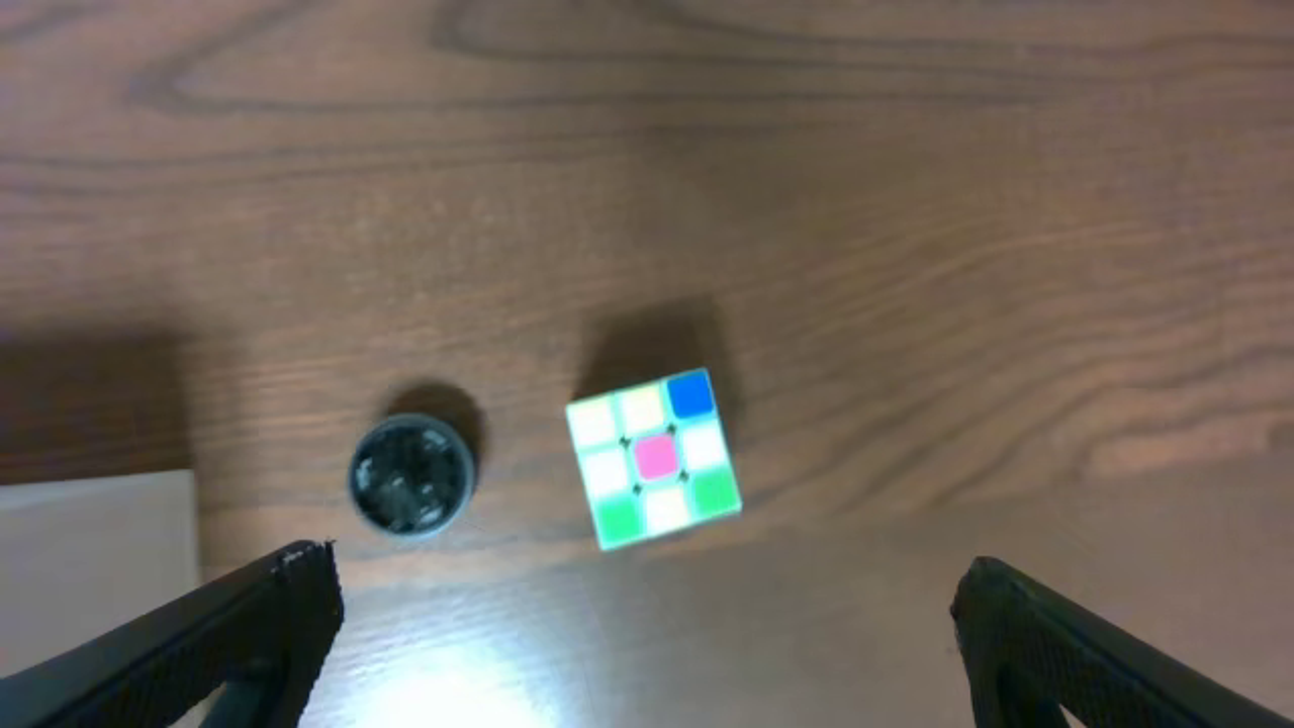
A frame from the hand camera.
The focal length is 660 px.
Prompt: Teleop here, how wide is the black cap so I can set the jaws?
Response: It measures about 2.0 inches.

Prompt: Give me the depth of the black cap.
Response: 10.7 inches from the camera.

Prompt: What distance separates the colour cube from the camera?
Response: Looks like 9.8 inches.

